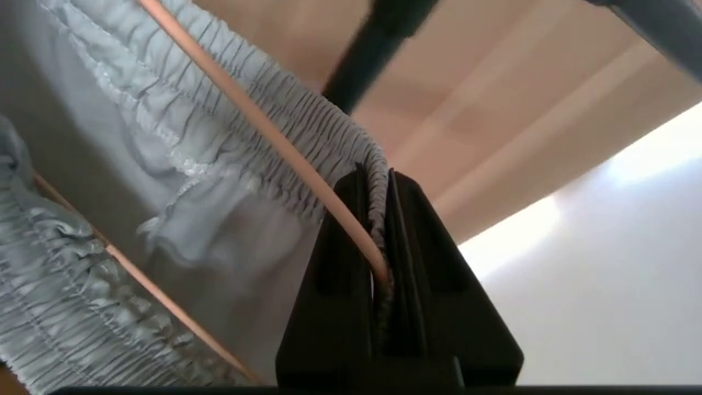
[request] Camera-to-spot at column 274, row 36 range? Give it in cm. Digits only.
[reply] 54.4
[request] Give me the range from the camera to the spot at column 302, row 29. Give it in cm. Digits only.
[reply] 54.2
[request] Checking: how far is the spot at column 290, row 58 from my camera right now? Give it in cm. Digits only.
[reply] 58.9
